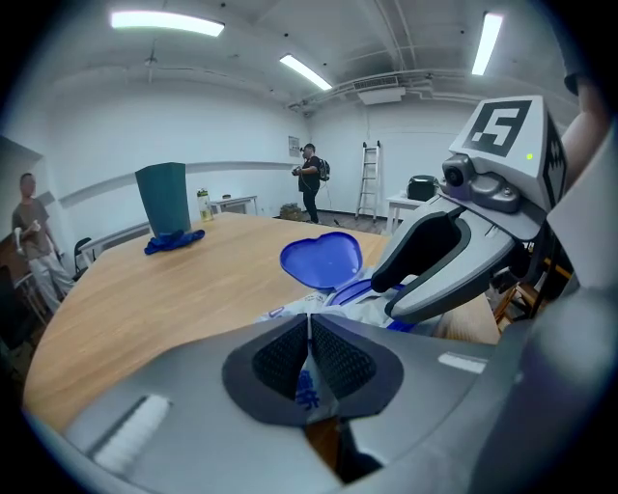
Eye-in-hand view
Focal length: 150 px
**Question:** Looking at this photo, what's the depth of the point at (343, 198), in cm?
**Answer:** I'd say 385.2 centimeters.

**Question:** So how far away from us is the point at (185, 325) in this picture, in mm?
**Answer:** It's 129 millimeters away.

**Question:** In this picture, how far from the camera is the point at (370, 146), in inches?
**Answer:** Somewhere near 117.2 inches.

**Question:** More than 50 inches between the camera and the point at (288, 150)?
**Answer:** yes

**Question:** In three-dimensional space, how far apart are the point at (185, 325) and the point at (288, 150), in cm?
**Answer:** Around 419.8 centimeters.

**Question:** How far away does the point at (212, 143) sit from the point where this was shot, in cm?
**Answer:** The depth is 207.7 centimeters.

